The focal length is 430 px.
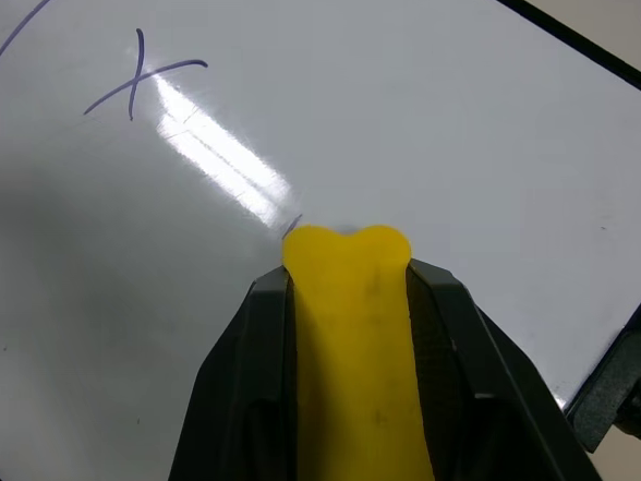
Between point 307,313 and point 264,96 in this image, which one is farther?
point 264,96

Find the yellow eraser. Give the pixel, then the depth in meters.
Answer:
(354, 338), 0.090 meters

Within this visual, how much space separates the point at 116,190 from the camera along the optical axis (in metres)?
0.12

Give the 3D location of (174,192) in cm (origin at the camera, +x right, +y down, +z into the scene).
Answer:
(-4.1, -1.4, 12.1)

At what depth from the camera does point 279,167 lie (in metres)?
0.12

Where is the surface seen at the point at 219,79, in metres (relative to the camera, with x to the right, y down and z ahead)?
(-0.030, -0.048, 0.126)

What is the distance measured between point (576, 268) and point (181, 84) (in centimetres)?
12.2

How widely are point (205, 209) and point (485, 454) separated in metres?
0.09

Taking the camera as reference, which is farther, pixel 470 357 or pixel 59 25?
pixel 59 25

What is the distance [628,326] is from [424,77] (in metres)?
0.09

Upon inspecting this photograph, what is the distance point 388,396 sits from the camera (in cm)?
8.7

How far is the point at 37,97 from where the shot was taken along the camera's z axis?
125 millimetres

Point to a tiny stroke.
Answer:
(292, 223)

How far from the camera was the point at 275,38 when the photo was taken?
0.13 metres

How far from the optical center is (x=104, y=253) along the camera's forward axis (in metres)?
0.12

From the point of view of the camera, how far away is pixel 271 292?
0.08 meters

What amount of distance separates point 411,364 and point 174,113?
9.4cm

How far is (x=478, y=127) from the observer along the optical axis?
4.90 inches

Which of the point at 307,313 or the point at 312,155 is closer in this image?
the point at 307,313
